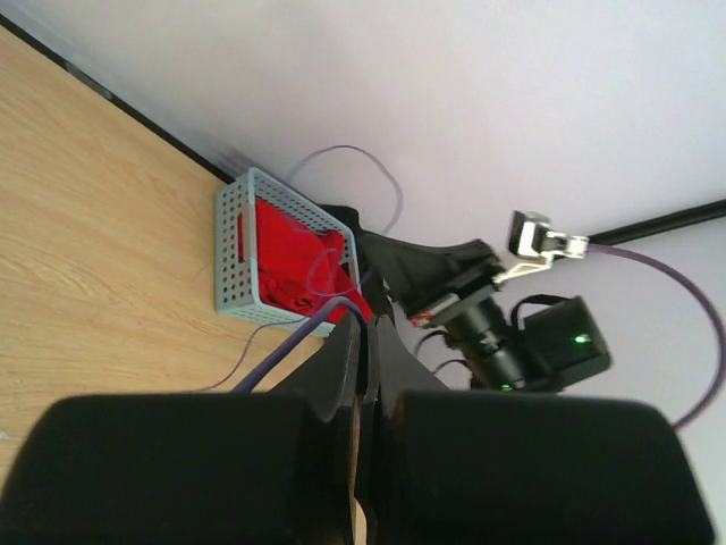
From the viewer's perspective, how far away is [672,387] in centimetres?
88.3

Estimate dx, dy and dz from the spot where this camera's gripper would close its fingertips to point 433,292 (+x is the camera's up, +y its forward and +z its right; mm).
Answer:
(0, 267, 72)

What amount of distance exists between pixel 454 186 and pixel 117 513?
84.3 centimetres

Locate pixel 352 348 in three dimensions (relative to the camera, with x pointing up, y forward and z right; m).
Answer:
(-0.018, 0.107, -0.003)

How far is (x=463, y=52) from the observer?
0.566m

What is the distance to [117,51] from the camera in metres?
0.520

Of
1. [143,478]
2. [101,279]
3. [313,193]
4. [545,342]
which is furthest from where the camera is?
[313,193]

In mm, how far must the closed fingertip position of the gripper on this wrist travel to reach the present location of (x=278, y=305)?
508

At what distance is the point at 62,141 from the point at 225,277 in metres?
0.241

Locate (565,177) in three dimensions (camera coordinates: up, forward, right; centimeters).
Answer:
(18.1, 83.6, 38.2)

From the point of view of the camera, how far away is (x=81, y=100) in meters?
0.503

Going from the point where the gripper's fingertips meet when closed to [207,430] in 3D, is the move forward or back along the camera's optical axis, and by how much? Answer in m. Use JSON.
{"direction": "back", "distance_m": 0.117}

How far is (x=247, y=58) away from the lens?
54.6 centimetres

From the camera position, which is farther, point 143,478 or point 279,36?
point 279,36

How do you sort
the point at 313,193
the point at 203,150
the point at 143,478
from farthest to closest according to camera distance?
1. the point at 313,193
2. the point at 203,150
3. the point at 143,478

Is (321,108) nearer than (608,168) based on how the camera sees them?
Yes

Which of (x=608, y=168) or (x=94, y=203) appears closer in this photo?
(x=94, y=203)

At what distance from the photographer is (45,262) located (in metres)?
0.424

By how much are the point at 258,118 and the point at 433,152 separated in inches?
11.34

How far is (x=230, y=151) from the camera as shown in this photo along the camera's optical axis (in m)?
0.693

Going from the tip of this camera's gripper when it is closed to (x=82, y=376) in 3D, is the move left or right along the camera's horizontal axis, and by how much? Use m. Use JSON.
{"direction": "left", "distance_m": 0.267}

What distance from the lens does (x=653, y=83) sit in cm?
64.0

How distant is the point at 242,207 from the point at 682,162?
0.800 m

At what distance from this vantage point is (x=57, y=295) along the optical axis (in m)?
0.425

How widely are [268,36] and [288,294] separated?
0.337 metres

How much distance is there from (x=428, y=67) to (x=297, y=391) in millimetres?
592

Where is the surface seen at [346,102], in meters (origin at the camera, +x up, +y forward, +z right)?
(0.240, 0.625, -0.024)
